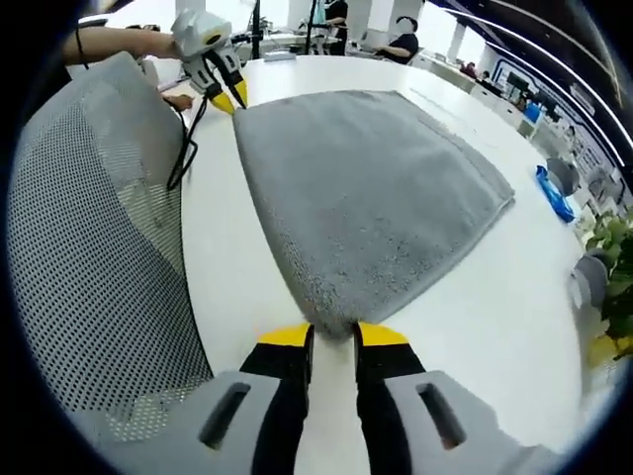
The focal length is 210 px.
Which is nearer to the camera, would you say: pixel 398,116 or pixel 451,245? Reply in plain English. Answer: Looking at pixel 398,116 and pixel 451,245, what sits nearer the lens is pixel 451,245.
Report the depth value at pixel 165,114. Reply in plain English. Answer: The picture puts pixel 165,114 at a depth of 19.6 centimetres.
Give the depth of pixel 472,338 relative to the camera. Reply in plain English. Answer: The picture puts pixel 472,338 at a depth of 12.4 centimetres.
